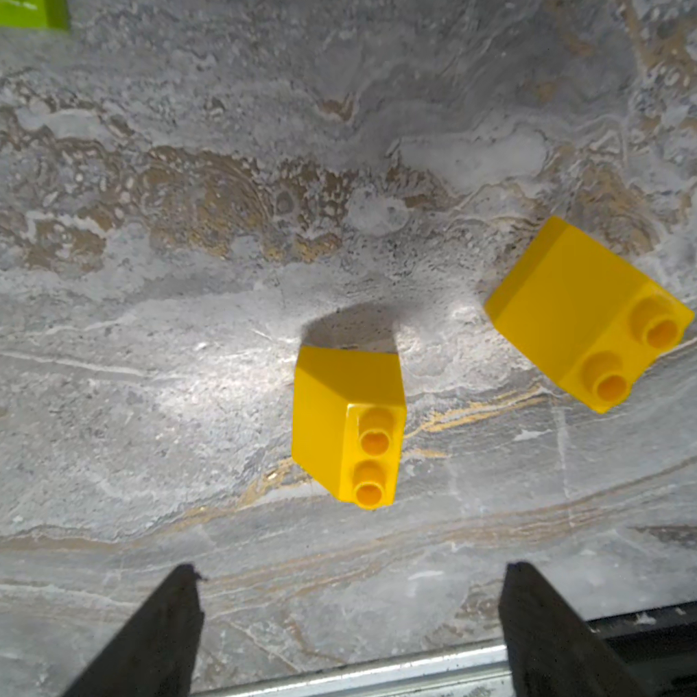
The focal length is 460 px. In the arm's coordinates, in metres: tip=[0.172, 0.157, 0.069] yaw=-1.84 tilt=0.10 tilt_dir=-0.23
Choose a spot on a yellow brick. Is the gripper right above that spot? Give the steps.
Yellow brick: at (344, 418)
Going straight down, the gripper lands at: (360, 477)
Error right in the picture ≈ -0.004 m
Error up in the picture ≈ 0.017 m
Picture right, in the arm's axes = (cos(yaw), sin(yaw)) = (cos(-1.84), sin(-1.84)) = (-0.266, -0.964)
Picture up, in the arm's axes = (-sin(yaw), cos(yaw)) = (0.964, -0.266)
Move = error right * picture right + error up * picture up = -0.004 * (-0.266, -0.964) + 0.017 * (0.964, -0.266) = (0.017, -0.001) m
Goal = tip + move = (0.172, 0.157) + (0.017, -0.001) = (0.189, 0.156) m
Length of the move = sqrt(0.017^2 + (-0.001)^2) = 0.017 m
Lined up (within 0.02 m)? 0.017 < 0.02, so yes
